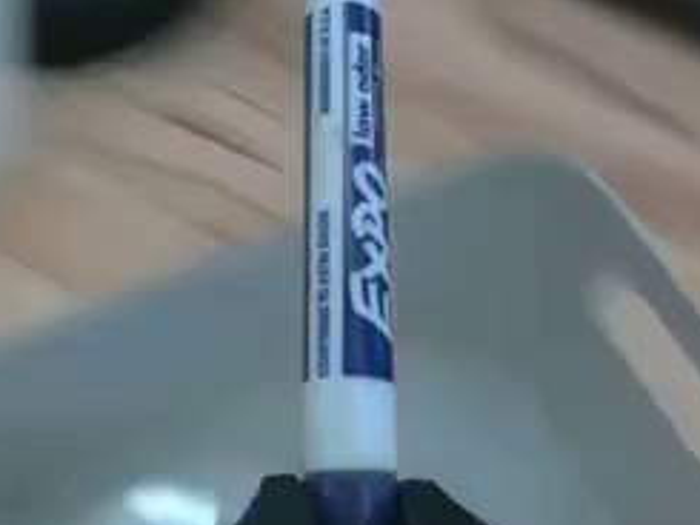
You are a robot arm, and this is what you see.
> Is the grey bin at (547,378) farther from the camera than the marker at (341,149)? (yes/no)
Yes
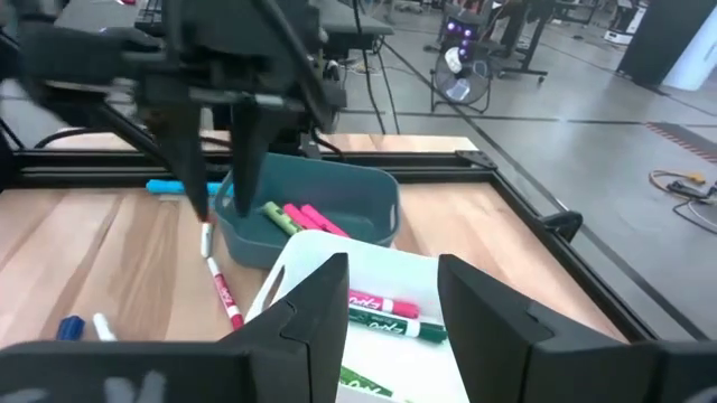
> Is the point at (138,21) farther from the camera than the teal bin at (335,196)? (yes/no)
Yes
